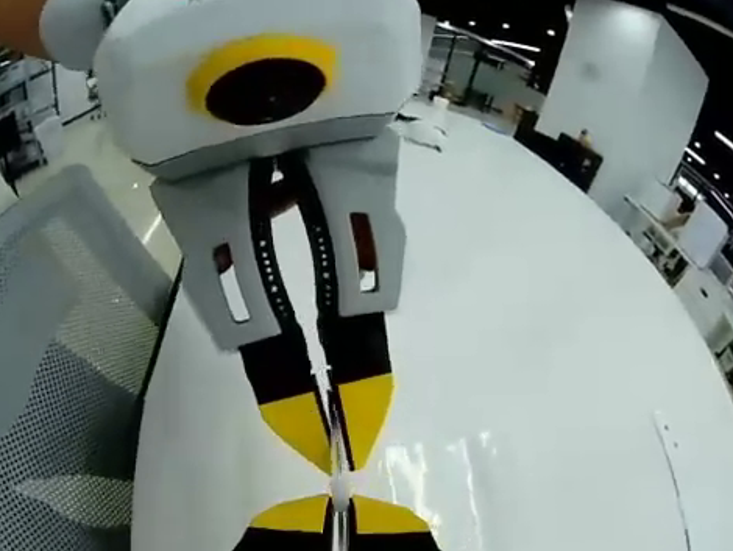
the surface at x=493, y=83 depth value = 478.2 cm
distance camera to the surface at x=148, y=295 = 27.0 cm
line length the surface at x=189, y=362 to the surface at x=178, y=426 = 5.6 cm
estimated depth of the surface at x=178, y=426 = 18.7 cm
measured depth of the surface at x=585, y=522 = 18.2 cm
d(the surface at x=493, y=83, the surface at x=175, y=492) = 632.7 cm
camera range to the surface at x=189, y=362 = 22.8 cm
